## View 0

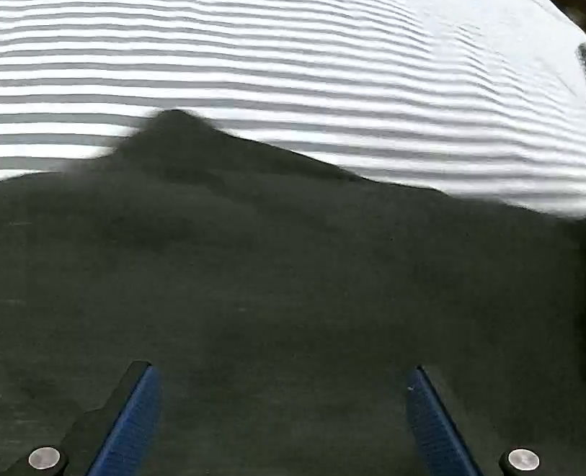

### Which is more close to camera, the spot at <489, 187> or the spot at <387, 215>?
the spot at <387, 215>

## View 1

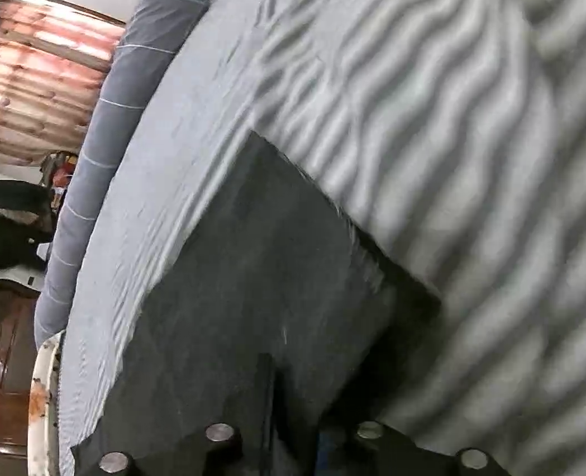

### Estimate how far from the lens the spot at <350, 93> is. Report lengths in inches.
6.5 inches

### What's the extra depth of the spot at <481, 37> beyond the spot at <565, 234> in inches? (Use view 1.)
1.3 inches

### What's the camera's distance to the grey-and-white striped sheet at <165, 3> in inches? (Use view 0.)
13.6 inches

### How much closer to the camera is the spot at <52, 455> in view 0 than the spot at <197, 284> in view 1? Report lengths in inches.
5.0 inches

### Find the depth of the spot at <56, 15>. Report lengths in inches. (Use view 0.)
11.9 inches

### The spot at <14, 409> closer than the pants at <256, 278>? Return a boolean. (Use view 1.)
false

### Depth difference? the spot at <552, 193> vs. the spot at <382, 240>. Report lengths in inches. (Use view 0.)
3.8 inches

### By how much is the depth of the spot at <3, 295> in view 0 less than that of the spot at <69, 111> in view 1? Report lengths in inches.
106.5 inches

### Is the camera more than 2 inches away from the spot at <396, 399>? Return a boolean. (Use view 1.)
true

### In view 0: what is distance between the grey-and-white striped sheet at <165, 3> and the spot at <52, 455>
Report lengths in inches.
14.9 inches

